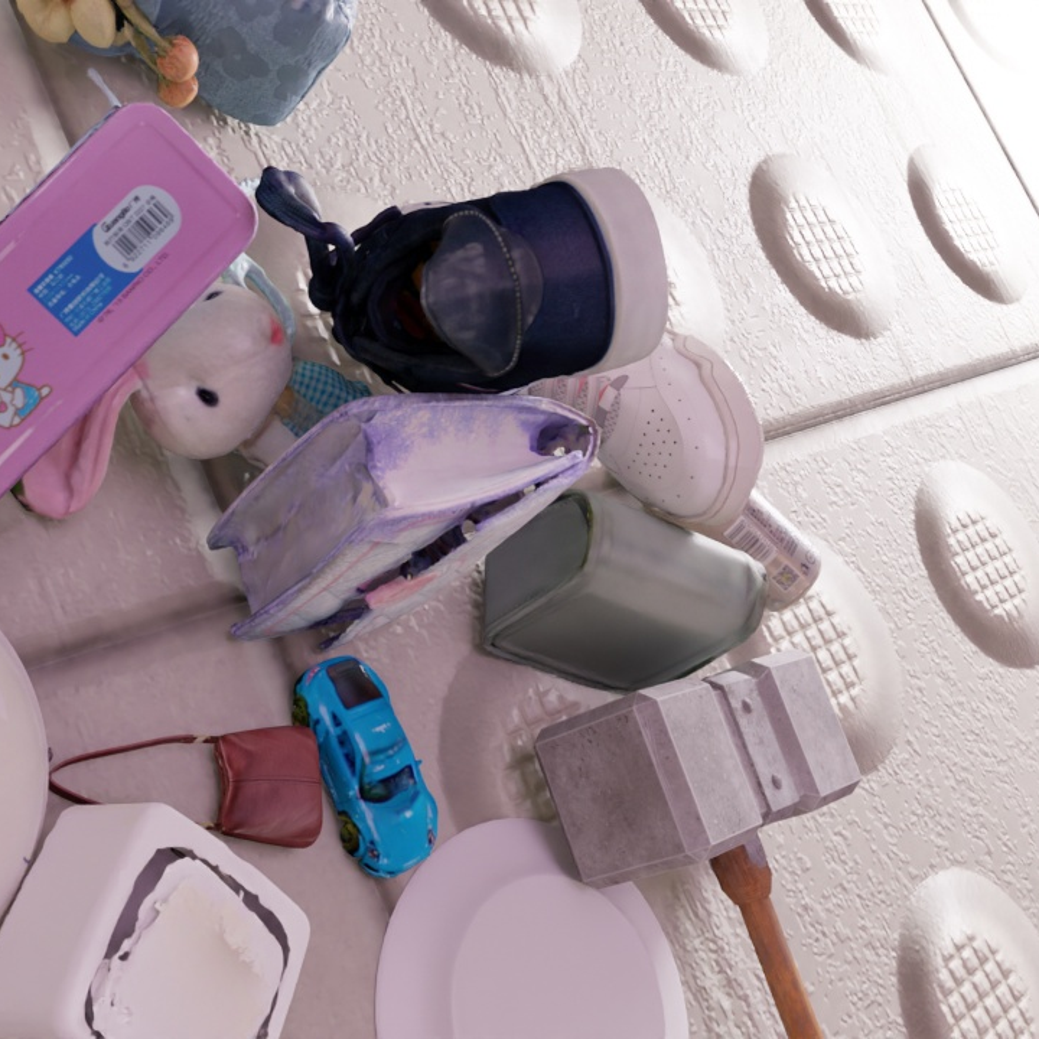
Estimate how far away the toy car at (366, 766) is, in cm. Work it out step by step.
Edge pixels: (323, 660), (408, 871)
Real span ≈ 10.7 cm
Span in the image = sqrt((408 - 323)^2 + (871 - 660)^2) = 227 px
Focal length ≈ 1320 px
Distance from the camera = focal length * real span / span in the image = 1320 * 10.7 / 227 = 62.2 cm
